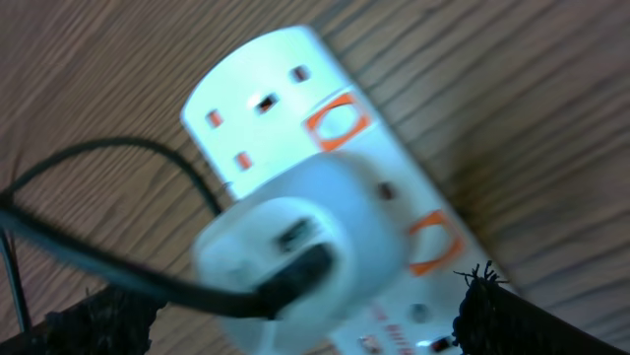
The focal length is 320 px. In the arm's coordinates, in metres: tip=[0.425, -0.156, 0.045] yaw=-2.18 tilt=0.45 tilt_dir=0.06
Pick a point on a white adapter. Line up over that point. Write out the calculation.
White adapter: pixel (294, 242)
Going straight down, the gripper lands at: (311, 293)
Error right in the picture ≈ -0.003 m
Error up in the picture ≈ 0.017 m
Picture right, in the arm's axes = (cos(yaw), sin(yaw)) = (cos(-2.18), sin(-2.18)) = (-0.572, -0.820)
Picture up, in the arm's axes = (-sin(yaw), cos(yaw)) = (0.820, -0.572)
Move = error right × picture right + error up × picture up = -0.003 × (-0.572, -0.820) + 0.017 × (0.820, -0.572) = (0.016, -0.007) m
New position = tip + move = (0.425, -0.156) + (0.016, -0.007) = (0.441, -0.163) m
Distance to move = √(0.016² + (-0.007)²) = 0.017 m
Lined up before the move (within 0.02 m)? 0.017 < 0.02, so yes
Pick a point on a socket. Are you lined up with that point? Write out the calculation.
Socket: pixel (266, 89)
Going straight down, the gripper lands at: (311, 293)
Error right in the picture ≈ -0.028 m
Error up in the picture ≈ 0.066 m
Picture right, in the arm's axes = (cos(yaw), sin(yaw)) = (cos(-2.18), sin(-2.18)) = (-0.572, -0.820)
Picture up, in the arm's axes = (-sin(yaw), cos(yaw)) = (0.820, -0.572)
Move = error right × picture right + error up × picture up = -0.028 × (-0.572, -0.820) + 0.066 × (0.820, -0.572) = (0.070, -0.015) m
New position = tip + move = (0.425, -0.156) + (0.070, -0.015) = (0.495, -0.171) m
Distance to move = √(0.070² + (-0.015)²) = 0.072 m
Lined up (within 0.02 m)? 0.072 ≥ 0.02, so no
